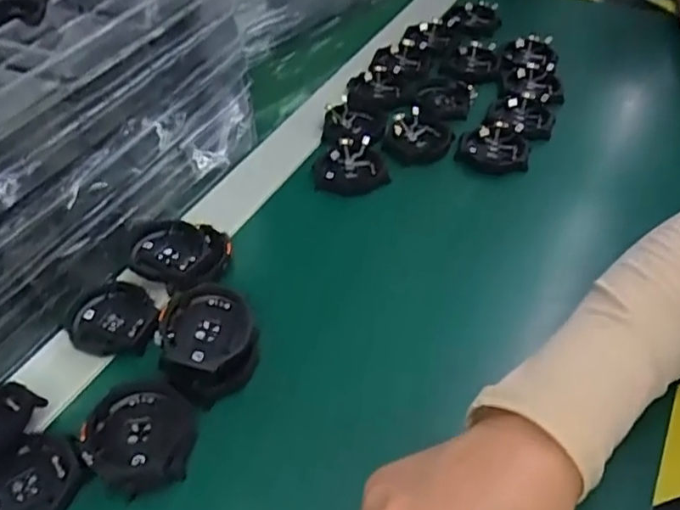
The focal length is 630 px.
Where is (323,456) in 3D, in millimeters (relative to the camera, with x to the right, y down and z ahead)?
(-15, 184, 572)

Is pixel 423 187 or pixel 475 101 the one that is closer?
pixel 423 187

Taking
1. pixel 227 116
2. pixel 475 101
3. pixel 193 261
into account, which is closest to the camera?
pixel 193 261

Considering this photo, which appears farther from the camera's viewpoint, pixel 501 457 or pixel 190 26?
pixel 190 26

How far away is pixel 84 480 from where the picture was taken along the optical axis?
0.985ft

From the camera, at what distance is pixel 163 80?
0.407 metres

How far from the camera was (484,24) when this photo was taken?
67.3 centimetres

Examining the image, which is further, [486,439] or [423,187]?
[423,187]

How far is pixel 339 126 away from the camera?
51.8 cm

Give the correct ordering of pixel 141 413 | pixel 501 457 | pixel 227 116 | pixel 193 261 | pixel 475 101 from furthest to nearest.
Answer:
pixel 475 101, pixel 227 116, pixel 193 261, pixel 141 413, pixel 501 457

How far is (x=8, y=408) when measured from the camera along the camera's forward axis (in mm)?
325

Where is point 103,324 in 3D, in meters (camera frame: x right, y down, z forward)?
(-0.141, 0.041, 0.375)

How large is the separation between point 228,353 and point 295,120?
0.229 meters

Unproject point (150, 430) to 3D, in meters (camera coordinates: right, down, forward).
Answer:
(-0.094, 0.088, 0.314)

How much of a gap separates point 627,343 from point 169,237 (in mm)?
279

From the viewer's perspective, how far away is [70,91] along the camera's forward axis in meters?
0.342

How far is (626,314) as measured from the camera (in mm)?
289

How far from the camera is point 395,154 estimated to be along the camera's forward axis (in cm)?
48.5

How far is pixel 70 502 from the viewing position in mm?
295

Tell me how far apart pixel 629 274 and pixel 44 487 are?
30.3cm

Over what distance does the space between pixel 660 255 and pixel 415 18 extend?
77.6 centimetres

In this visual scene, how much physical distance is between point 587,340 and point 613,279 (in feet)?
0.154

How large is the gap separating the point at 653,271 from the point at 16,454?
1.073 ft
